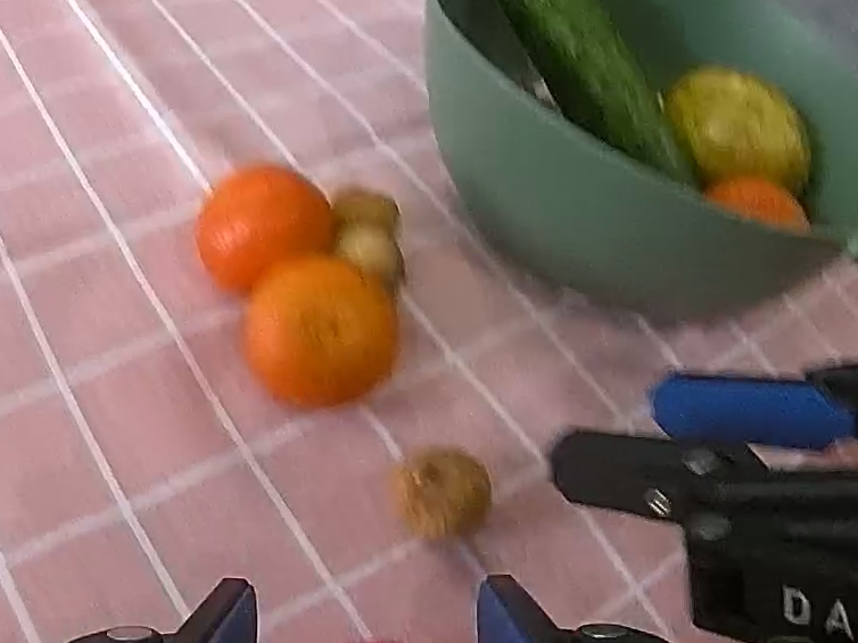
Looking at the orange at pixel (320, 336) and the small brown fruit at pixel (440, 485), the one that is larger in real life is the orange.
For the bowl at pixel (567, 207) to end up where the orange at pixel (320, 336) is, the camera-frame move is 0.073 meters to the left, 0.041 meters down and 0.018 meters back.
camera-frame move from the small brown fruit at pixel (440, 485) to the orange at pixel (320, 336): 0.032 meters to the left, 0.040 meters up and 0.006 meters forward
